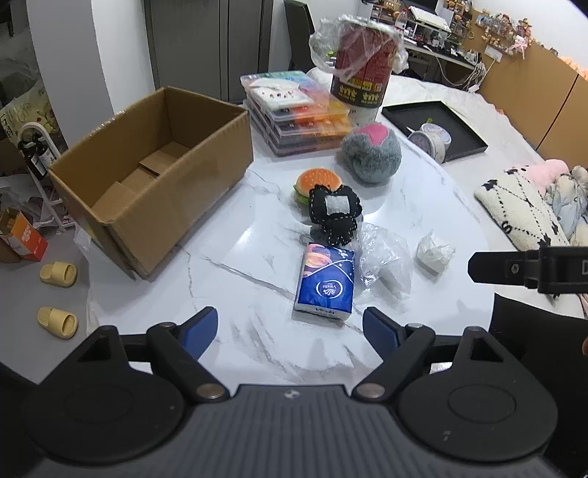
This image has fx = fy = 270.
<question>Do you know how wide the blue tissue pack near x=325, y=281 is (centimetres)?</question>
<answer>5.4 centimetres</answer>
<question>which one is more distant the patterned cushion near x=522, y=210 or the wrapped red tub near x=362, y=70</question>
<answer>the patterned cushion</answer>
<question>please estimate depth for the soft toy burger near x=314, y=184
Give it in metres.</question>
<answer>0.319 metres</answer>
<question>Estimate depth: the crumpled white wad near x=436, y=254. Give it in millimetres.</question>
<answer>285 millimetres</answer>
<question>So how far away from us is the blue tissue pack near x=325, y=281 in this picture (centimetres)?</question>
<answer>25.5 centimetres</answer>
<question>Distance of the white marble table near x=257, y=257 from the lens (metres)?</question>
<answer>0.291 metres</answer>
